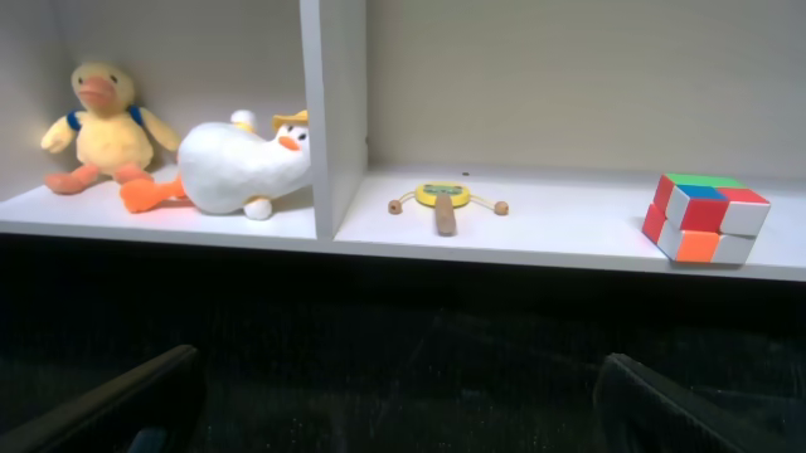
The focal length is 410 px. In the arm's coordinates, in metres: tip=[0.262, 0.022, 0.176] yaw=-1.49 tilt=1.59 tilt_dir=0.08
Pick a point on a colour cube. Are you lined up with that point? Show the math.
Colour cube: at (707, 214)
Spot straight below the gripper: below the picture
Gap right in the picture ≈ 0.200 m
Gap up in the picture ≈ 0.178 m
Picture right, in the arm's axes = (cos(yaw), sin(yaw)) = (cos(-1.49), sin(-1.49)) = (0.081, -0.997)
Picture up, in the arm's axes = (-sin(yaw), cos(yaw)) = (0.997, 0.081)
Move = gap right · picture right + gap up · picture up = 0.200 · (0.081, -0.997) + 0.178 · (0.997, 0.081) = (0.194, -0.185) m
Target = tip + move = (0.262, 0.022) + (0.194, -0.185) = (0.456, -0.163) m
Length of the move = √(0.194² + (-0.185)²) = 0.268 m
Lined up (within 0.02 m)? 0.268 ≥ 0.02, so no
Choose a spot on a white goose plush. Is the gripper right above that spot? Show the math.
White goose plush: at (242, 170)
Spot straight below the gripper: below the picture
Gap right in the picture ≈ -0.131 m
Gap up in the picture ≈ 0.231 m
Picture right, in the arm's axes = (cos(yaw), sin(yaw)) = (cos(-1.49), sin(-1.49)) = (0.081, -0.997)
Picture up, in the arm's axes = (-sin(yaw), cos(yaw)) = (0.997, 0.081)
Move = gap right · picture right + gap up · picture up = -0.131 · (0.081, -0.997) + 0.231 · (0.997, 0.081) = (0.220, 0.149) m
Target = tip + move = (0.262, 0.022) + (0.220, 0.149) = (0.482, 0.171) m
Length of the move = √(0.220² + 0.149²) = 0.266 m
Lined up (within 0.02 m)? 0.266 ≥ 0.02, so no
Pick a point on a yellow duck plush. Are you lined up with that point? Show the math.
Yellow duck plush: at (113, 146)
Spot straight below the gripper: below the picture
Gap right in the picture ≈ -0.287 m
Gap up in the picture ≈ 0.310 m
Picture right, in the arm's axes = (cos(yaw), sin(yaw)) = (cos(-1.49), sin(-1.49)) = (0.081, -0.997)
Picture up, in the arm's axes = (-sin(yaw), cos(yaw)) = (0.997, 0.081)
Move = gap right · picture right + gap up · picture up = -0.287 · (0.081, -0.997) + 0.310 · (0.997, 0.081) = (0.286, 0.311) m
Target = tip + move = (0.262, 0.022) + (0.286, 0.311) = (0.548, 0.333) m
Length of the move = √(0.286² + 0.311²) = 0.423 m
Lined up (within 0.02 m)? 0.423 ≥ 0.02, so no
